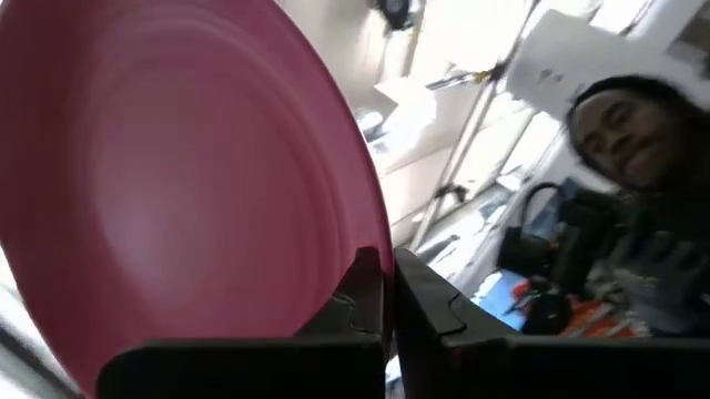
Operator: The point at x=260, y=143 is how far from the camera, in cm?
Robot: 13.1 cm.
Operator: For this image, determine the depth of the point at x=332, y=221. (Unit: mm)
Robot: 124 mm.
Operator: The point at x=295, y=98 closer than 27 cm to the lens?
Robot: Yes.
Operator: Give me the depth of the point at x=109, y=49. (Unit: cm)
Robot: 13.6 cm.
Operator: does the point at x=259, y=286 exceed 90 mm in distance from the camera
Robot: Yes.
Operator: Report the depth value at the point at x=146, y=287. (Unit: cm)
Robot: 16.5 cm.
